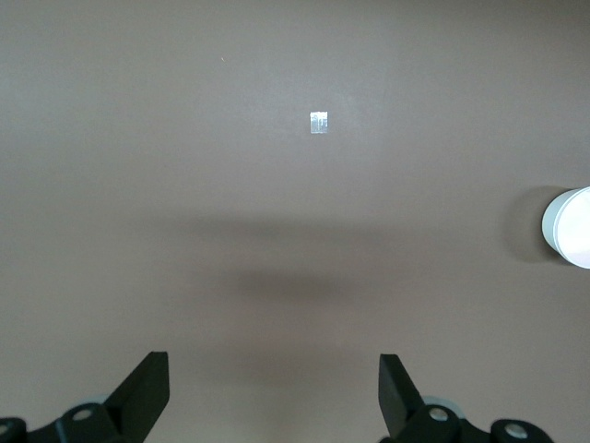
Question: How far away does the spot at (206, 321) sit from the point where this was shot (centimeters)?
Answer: ~57.8 centimeters.

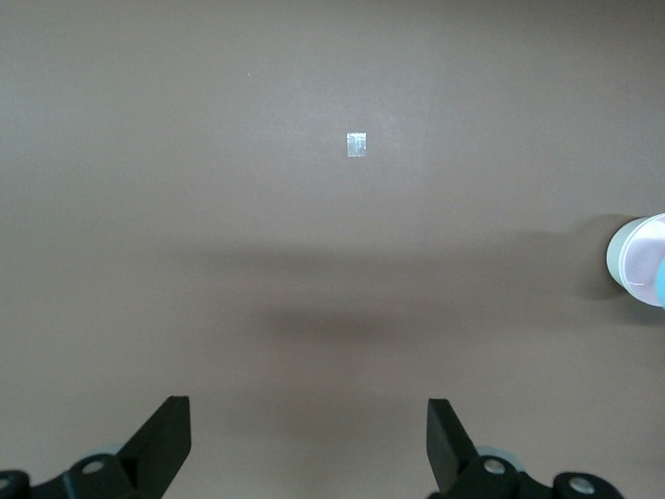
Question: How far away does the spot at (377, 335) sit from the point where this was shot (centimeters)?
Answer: ~56.8 centimeters.

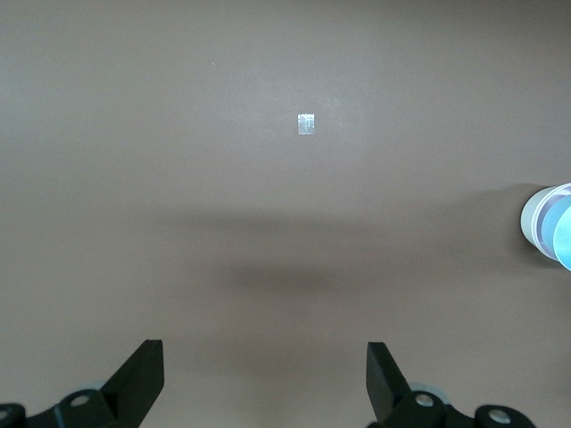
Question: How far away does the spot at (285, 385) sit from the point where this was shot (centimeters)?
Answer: ~60.7 centimeters.

